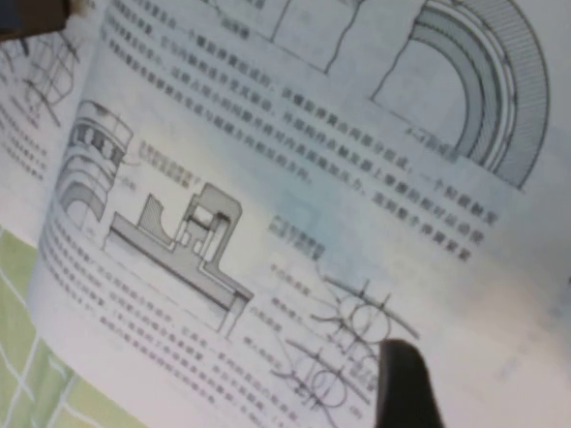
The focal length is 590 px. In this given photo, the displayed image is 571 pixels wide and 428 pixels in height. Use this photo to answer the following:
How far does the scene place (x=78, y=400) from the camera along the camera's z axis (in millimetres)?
253

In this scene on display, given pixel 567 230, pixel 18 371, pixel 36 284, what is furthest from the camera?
pixel 18 371

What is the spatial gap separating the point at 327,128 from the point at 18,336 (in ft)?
0.69

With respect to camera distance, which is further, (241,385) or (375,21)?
(241,385)

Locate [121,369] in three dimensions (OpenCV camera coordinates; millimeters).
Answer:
(-54, 51, 192)

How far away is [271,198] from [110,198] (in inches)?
2.20

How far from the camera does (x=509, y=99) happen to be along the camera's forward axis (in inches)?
5.07

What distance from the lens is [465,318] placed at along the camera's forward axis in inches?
5.56

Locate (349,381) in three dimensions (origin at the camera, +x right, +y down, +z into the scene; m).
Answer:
(0.017, 0.045, 0.157)

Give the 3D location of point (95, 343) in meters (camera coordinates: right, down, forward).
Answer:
(-0.063, 0.043, 0.196)

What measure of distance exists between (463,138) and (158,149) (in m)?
0.08

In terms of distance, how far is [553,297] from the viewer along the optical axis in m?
0.13

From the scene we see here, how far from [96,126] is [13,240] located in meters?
0.12

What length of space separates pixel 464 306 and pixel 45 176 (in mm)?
158

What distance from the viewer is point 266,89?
0.494 feet

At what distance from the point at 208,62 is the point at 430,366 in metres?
0.10

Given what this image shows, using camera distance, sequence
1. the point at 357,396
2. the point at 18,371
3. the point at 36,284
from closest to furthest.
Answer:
the point at 357,396 < the point at 36,284 < the point at 18,371

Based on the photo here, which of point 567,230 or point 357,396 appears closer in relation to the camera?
point 567,230

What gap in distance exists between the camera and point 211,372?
0.18m

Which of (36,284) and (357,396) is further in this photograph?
(36,284)

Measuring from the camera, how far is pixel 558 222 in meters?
0.13

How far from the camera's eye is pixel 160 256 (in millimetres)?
175

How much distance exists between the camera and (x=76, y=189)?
0.625 ft
